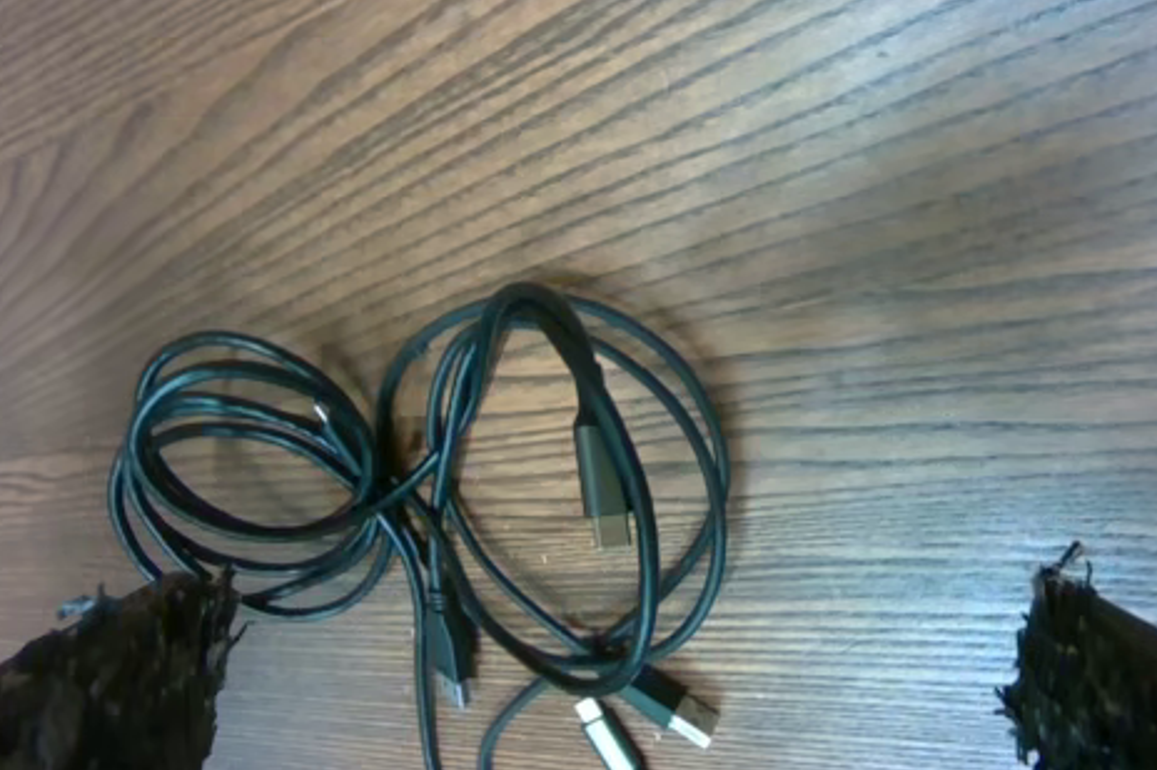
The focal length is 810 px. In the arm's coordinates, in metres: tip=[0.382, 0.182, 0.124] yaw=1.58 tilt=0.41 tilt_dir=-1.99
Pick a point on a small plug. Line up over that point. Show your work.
Small plug: at (604, 502)
Spot straight below the gripper: (822, 337)
Gap right in the image ≈ -0.058 m
Gap up in the image ≈ -0.053 m
Image right, in the arm's axes = (cos(yaw), sin(yaw)) = (cos(1.58), sin(1.58)) = (-0.009, 1.000)
Image up, in the arm's axes = (-sin(yaw), cos(yaw)) = (-1.000, -0.009)
Move = gap right * image right + gap up * image up = -0.058 * (-0.009, 1.000) + (-0.053) * (-1.000, -0.009) = (0.054, -0.058) m
Target = tip + move = (0.382, 0.182) + (0.054, -0.058) = (0.436, 0.124) m
Distance to move = sqrt(0.054^2 + (-0.058)^2) = 0.079 m
Lined up already (within 0.02 m)? 0.079 >= 0.02, so no
